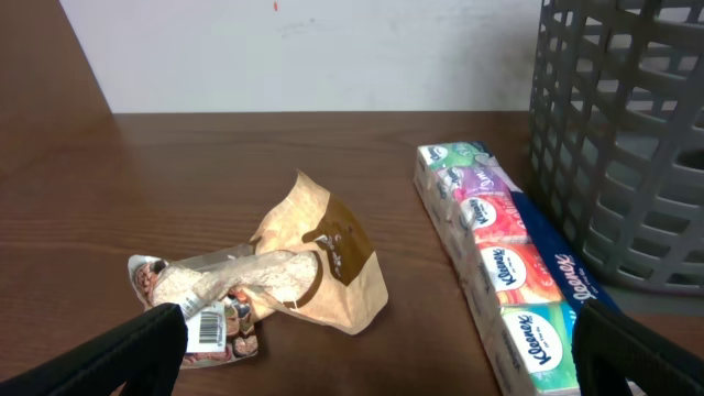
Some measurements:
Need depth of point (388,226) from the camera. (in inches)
approx. 14.6 in
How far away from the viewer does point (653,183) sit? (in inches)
approx. 7.8 in
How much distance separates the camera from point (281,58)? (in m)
approx. 0.573 m
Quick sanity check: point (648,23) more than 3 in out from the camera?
yes
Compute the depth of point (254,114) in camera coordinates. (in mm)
approx. 626 mm
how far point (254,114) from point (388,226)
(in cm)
approx. 37.4 cm
